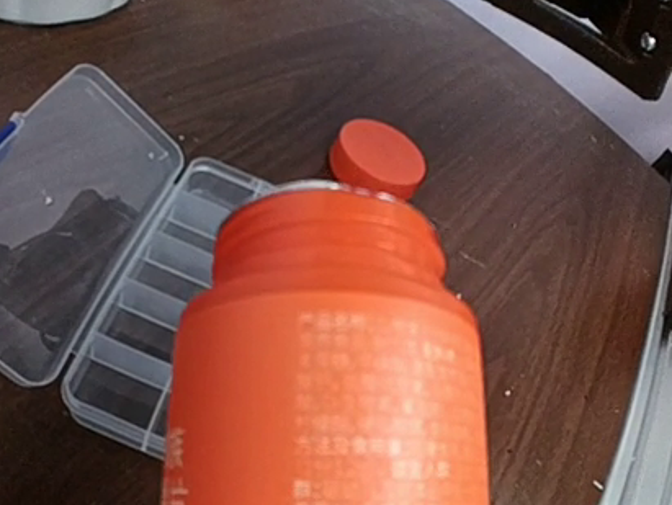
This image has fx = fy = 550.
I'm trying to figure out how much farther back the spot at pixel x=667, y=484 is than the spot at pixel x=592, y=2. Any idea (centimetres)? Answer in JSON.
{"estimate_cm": 5.7}

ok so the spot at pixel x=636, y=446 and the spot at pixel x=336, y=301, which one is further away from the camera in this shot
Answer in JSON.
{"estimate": "spot at pixel x=636, y=446"}

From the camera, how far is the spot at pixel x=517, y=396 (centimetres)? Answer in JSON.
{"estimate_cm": 24.9}

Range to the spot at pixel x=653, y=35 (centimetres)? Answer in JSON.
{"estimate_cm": 16.9}

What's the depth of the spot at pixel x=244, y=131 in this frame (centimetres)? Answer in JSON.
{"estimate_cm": 29.0}

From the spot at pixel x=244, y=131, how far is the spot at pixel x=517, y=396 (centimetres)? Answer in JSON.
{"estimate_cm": 19.5}

